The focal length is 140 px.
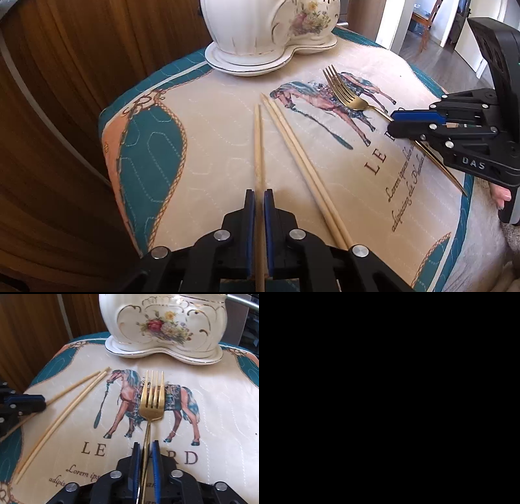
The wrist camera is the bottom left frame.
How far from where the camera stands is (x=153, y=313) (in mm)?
148

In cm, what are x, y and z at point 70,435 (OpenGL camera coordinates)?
(-6.7, -3.9, -14.7)

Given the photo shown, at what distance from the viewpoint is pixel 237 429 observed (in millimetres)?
120

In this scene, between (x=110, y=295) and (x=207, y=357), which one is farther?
(x=207, y=357)

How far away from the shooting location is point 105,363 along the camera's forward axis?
0.224 metres

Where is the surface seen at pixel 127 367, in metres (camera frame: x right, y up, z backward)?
(-0.004, 0.047, -0.210)

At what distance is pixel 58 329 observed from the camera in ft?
1.613

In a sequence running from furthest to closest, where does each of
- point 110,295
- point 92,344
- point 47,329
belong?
point 47,329, point 92,344, point 110,295

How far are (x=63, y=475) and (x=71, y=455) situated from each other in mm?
23

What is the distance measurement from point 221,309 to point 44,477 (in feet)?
0.890

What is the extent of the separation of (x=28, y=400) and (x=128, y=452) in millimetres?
139

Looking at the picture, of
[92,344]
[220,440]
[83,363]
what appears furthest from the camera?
[92,344]

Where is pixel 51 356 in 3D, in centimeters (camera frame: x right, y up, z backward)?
(-31.4, 17.1, -50.1)

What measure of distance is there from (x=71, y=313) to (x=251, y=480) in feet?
2.259

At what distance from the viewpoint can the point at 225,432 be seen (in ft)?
0.398

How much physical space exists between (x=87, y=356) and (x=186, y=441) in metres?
0.213

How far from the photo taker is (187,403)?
153 millimetres

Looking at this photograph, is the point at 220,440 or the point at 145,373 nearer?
the point at 220,440

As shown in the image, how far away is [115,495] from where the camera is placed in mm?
63

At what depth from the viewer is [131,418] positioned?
5.94 inches

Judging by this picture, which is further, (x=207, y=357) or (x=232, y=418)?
(x=207, y=357)

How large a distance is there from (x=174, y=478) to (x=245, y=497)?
88 millimetres

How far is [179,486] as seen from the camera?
6.2cm
